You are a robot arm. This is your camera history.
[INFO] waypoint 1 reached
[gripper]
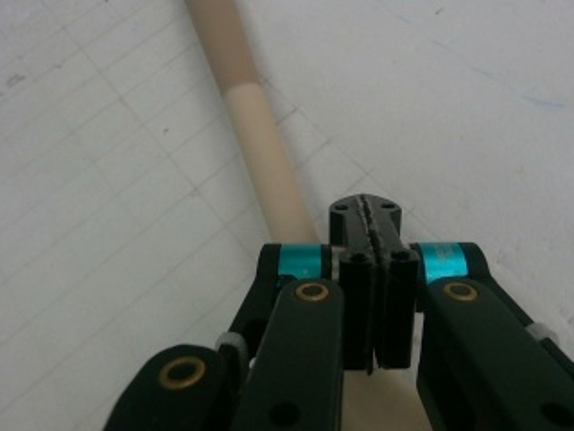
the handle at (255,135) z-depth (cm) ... 14.0
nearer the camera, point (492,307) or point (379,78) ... point (492,307)
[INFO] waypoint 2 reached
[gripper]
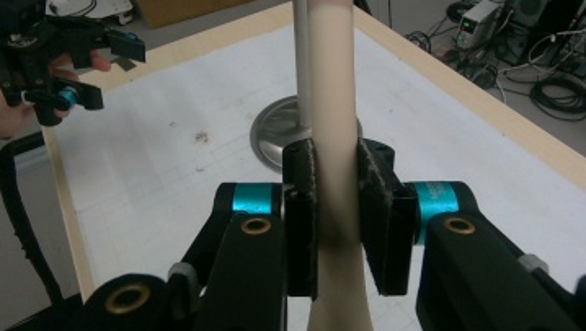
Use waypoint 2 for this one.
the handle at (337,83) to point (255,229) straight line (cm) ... 4.6
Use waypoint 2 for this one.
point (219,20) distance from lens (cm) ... 191.2
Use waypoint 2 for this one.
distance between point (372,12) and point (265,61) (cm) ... 160.1
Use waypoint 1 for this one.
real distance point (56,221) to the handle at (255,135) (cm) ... 8.0
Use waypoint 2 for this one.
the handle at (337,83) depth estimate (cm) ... 9.3
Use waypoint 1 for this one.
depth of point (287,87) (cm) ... 15.4
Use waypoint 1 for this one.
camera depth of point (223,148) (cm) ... 14.9
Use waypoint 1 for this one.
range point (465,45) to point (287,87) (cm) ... 7.1
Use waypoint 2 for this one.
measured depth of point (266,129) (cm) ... 47.8
